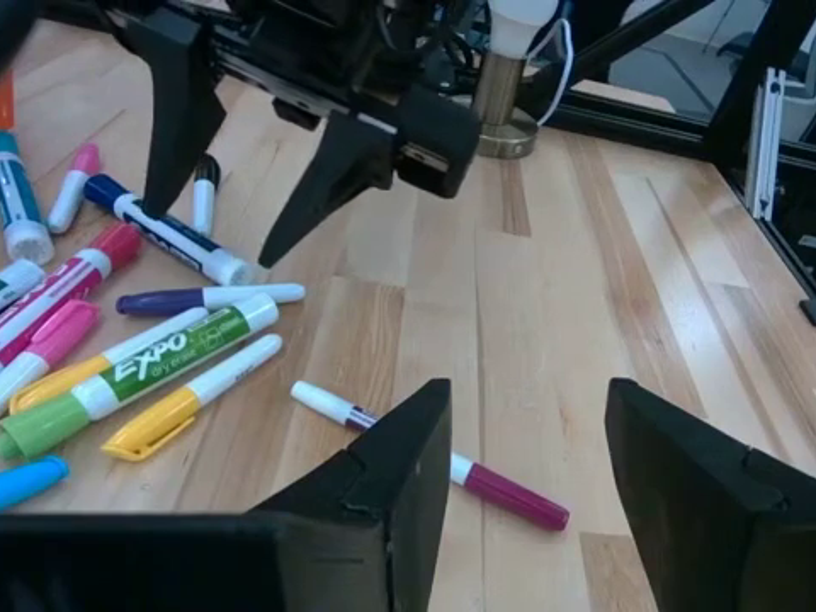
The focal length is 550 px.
### State the up/down offset of the blue marker located at (9, 487) from the gripper's pointing line in the end effector's frame. In cm, please. Tell me briefly.
A correction of 6.8 cm down.

### Quick one: fingertip distance to the magenta marker located at (84, 169) in cm? Tell me briefly.
Approximately 35.7 cm.

### What is the distance that the fingertips are from the purple marker located at (160, 303) in cm? Tell me briefly.
About 23.4 cm from the purple marker located at (160, 303).

### How big is the sideways gap from the hand to the blue marker located at (9, 487), and which way in cm? Tell me briefly.
Close to 17.6 cm left.

